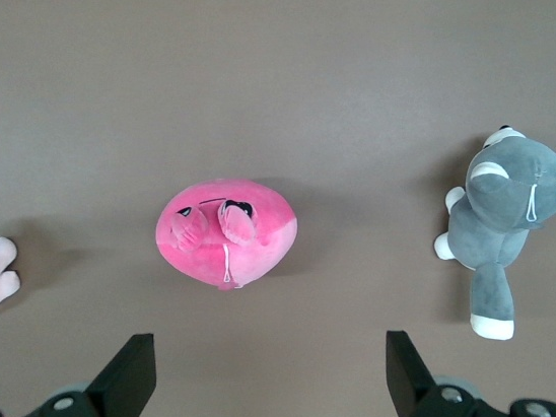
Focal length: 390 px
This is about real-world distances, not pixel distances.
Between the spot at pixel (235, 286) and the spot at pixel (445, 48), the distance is 45.9 centimeters.
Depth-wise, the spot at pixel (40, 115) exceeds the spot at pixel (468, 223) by 10.6 centimeters.
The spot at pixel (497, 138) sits 49.2 centimeters from the camera.
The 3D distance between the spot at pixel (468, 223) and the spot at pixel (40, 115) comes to 66.5 centimeters.
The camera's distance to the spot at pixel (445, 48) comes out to 56.2 centimeters.
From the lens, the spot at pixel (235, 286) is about 52.5 centimeters away.
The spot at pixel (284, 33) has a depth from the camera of 58.0 centimeters.
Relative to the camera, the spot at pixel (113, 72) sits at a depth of 61.0 centimeters.
